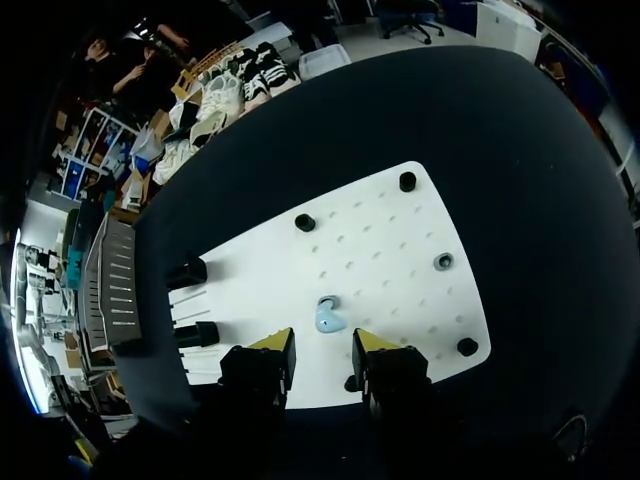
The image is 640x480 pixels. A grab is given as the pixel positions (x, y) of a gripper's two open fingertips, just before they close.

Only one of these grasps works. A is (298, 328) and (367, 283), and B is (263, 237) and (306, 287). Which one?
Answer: A

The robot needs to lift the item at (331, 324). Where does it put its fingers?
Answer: [[314, 328], [354, 295]]

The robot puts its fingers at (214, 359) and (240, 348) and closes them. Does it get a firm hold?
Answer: No

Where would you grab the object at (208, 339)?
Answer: [[210, 312], [230, 337]]

